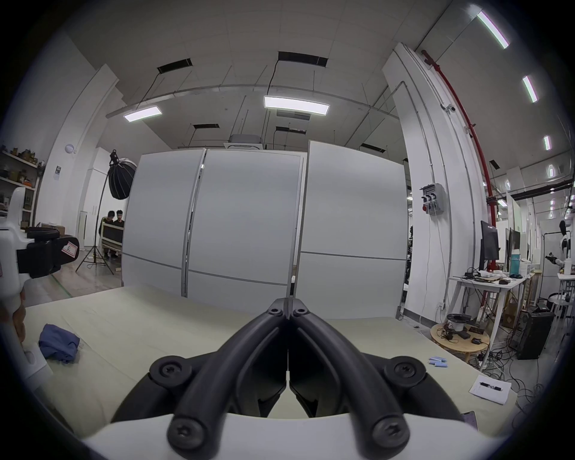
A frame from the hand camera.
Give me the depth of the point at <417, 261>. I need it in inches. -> 75
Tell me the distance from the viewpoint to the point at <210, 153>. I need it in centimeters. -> 150
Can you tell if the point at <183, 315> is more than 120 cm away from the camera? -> No
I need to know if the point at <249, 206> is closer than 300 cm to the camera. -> Yes
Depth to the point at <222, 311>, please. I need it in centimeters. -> 95
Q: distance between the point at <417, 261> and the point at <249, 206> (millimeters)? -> 2279
